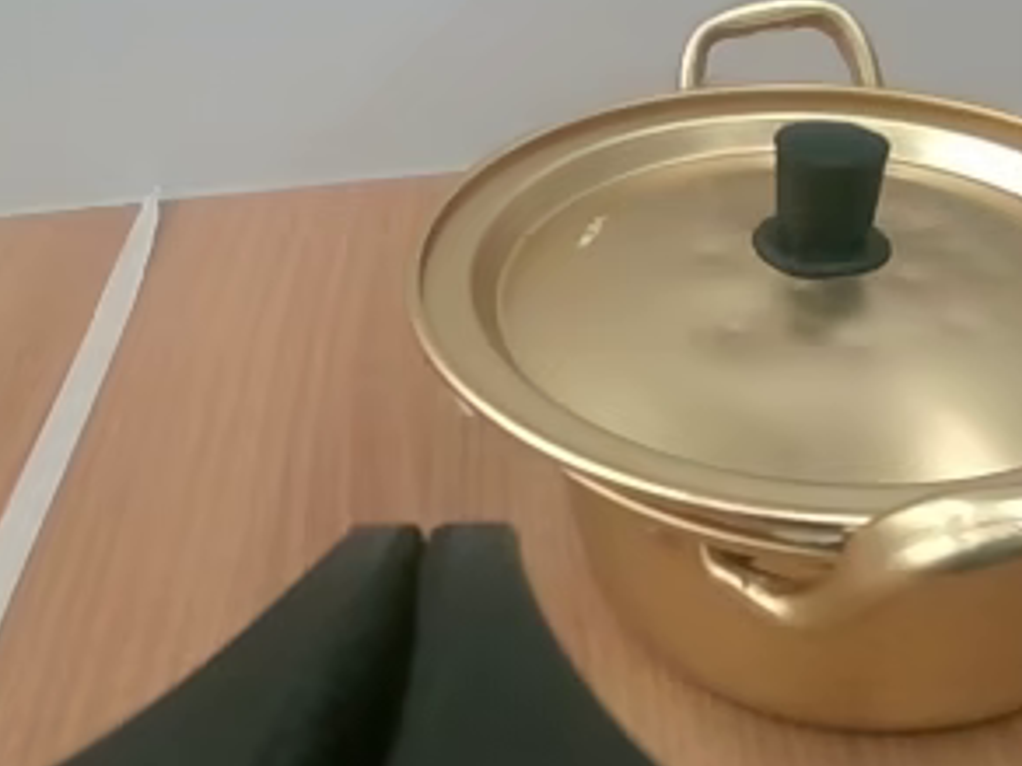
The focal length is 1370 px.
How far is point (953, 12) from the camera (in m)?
0.476
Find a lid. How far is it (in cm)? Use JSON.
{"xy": [785, 306], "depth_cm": 26.6}
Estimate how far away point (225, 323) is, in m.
0.423
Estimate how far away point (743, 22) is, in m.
0.364
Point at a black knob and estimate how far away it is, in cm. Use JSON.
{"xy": [831, 166], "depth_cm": 26.4}
